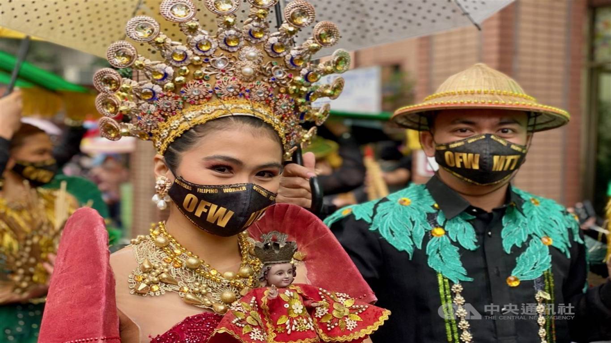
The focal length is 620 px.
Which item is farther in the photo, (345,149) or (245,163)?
(345,149)

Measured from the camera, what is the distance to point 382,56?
12047 mm

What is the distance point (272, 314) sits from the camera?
191 cm

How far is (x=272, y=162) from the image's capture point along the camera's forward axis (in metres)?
2.09

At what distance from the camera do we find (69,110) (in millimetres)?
4805

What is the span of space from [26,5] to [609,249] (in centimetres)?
276

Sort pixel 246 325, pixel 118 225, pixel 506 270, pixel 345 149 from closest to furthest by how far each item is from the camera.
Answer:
pixel 246 325 < pixel 506 270 < pixel 345 149 < pixel 118 225

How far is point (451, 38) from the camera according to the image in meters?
6.66

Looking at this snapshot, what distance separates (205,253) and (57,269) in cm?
48

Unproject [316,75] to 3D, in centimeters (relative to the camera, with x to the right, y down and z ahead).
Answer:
(4, -35, 224)

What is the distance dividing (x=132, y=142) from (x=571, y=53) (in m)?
6.98

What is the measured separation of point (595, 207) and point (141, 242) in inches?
245

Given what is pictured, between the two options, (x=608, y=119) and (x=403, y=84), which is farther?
(x=403, y=84)

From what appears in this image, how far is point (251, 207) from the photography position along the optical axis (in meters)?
2.00

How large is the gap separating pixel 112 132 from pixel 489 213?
67.4 inches

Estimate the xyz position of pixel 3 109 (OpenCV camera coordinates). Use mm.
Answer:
(-1792, -367, 3697)

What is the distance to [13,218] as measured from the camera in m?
4.12

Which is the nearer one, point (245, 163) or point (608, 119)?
point (245, 163)

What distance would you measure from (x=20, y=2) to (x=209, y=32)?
31.6 inches

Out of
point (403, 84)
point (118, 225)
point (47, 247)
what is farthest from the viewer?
point (118, 225)

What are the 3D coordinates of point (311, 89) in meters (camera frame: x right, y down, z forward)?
(0.02, -0.30, 2.33)

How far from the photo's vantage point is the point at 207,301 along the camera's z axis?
204 centimetres

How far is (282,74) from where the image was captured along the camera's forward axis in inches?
85.4
